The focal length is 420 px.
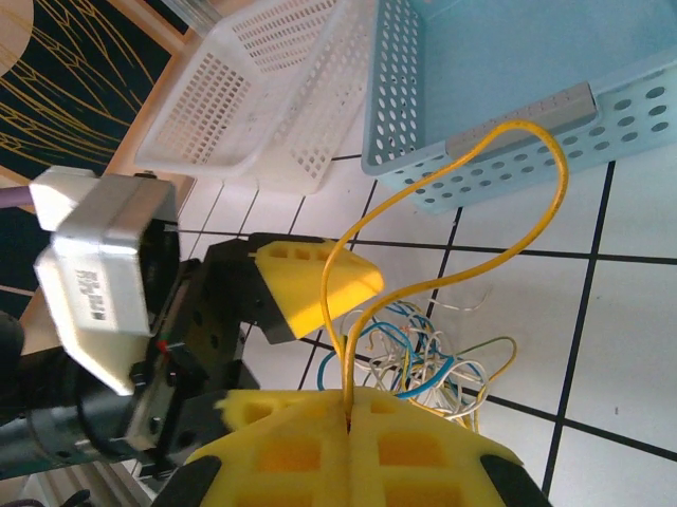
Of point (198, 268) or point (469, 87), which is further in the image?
point (469, 87)

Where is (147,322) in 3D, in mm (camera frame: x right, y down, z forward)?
(-66, 22, 143)

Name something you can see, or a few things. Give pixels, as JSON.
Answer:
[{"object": "yellow cable", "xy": [529, 132]}, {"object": "cables", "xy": [428, 359]}]

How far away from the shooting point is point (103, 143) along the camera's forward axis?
66.9cm

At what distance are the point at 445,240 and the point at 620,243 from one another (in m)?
0.117

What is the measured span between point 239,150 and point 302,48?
170mm

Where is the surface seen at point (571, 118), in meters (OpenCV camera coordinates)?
(0.125, -0.075, 0.222)

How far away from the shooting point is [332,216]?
0.430m

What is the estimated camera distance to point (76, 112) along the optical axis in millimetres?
640

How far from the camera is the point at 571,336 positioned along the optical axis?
9.57 inches

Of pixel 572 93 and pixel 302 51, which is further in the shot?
pixel 302 51

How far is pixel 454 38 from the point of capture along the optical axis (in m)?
0.422

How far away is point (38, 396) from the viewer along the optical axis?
6.92 inches

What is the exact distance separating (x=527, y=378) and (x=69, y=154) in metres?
0.695

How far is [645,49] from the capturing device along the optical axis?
28.5 centimetres

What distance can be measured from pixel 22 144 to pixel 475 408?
68.8cm

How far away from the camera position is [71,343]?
141mm

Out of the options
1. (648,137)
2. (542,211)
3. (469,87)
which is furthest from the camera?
(469,87)
